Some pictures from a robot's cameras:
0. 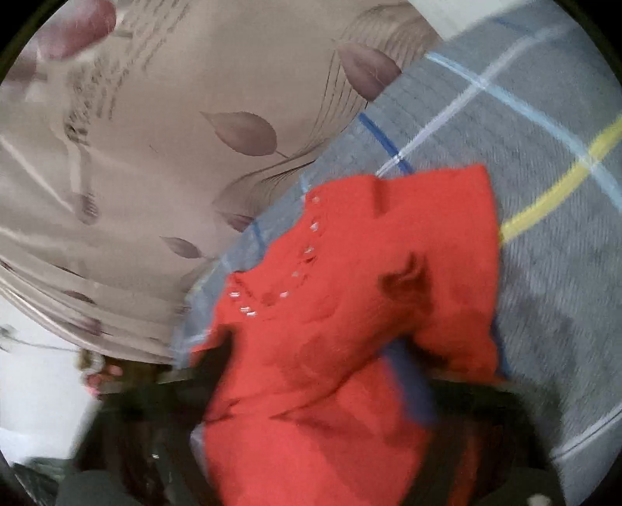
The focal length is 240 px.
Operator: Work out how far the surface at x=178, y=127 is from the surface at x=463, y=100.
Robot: About 27.3 centimeters
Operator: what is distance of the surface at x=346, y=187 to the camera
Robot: About 19.0 centimeters
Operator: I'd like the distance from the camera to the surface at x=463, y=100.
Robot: About 12.4 centimeters
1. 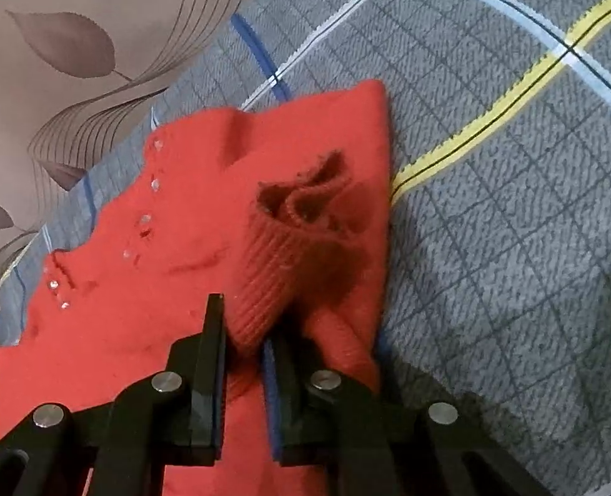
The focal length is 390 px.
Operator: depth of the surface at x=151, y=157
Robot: About 22.7 centimeters
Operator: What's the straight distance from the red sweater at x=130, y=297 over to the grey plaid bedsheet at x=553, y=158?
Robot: About 20.2 centimeters
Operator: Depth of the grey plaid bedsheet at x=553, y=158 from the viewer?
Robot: About 9.1 centimeters
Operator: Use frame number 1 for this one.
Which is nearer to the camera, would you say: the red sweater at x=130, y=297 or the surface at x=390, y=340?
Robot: The surface at x=390, y=340
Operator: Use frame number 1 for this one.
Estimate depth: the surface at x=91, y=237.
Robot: About 27.4 centimeters
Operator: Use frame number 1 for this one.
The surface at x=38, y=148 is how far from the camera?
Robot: About 29.2 centimeters
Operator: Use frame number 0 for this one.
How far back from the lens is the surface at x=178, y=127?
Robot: About 20.0 centimeters
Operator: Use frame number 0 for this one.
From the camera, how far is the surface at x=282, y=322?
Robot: About 21.0 centimeters
